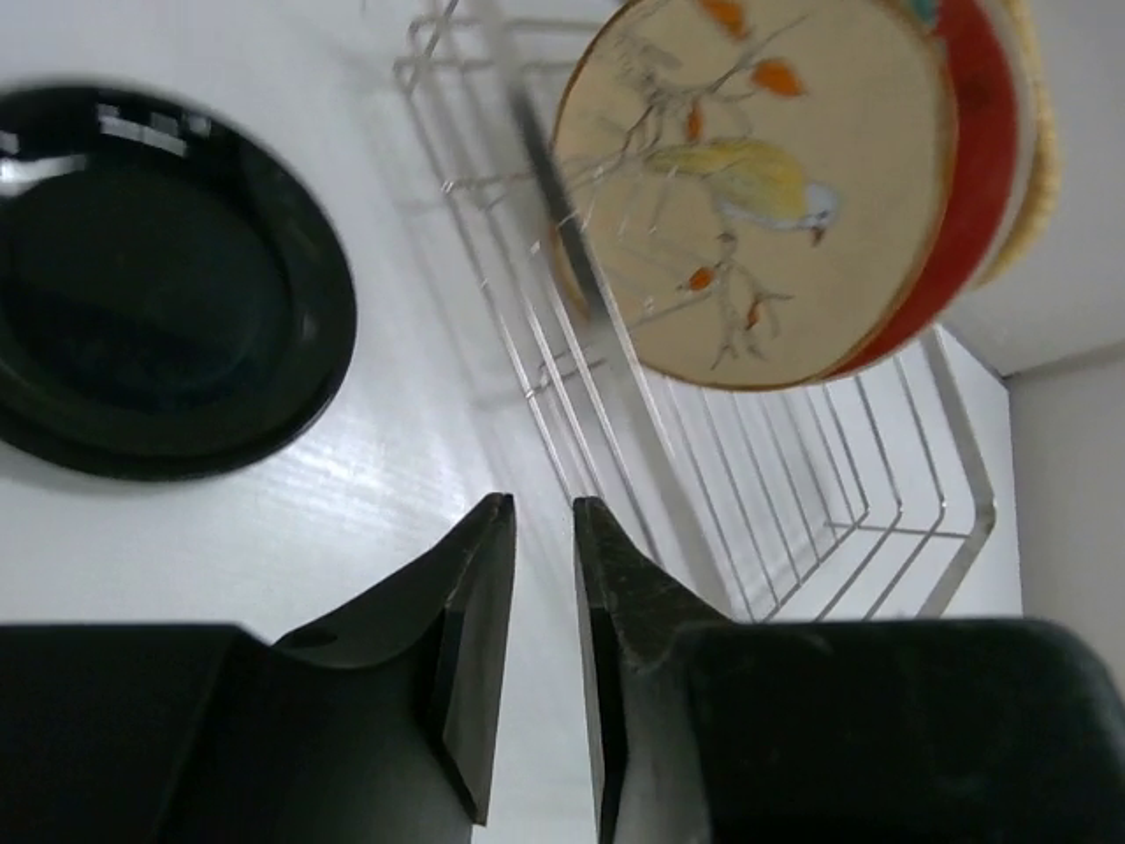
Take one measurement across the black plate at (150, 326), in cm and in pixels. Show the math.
True size ≈ 14.4 cm
Edge pixels: (178, 102), (178, 479)
Apparent size = 479 - 102 = 377 px
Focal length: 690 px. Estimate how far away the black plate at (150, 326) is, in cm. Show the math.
Depth = focal length · true size / apparent size = 690 · 14.4 / 377 = 26.4 cm
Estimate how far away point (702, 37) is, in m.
0.31
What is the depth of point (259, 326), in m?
0.28
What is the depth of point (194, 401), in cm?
25.6
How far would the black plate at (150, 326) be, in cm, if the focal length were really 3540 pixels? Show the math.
Depth = focal length · true size / apparent size = 3540 · 14.4 / 377 = 135.2 cm
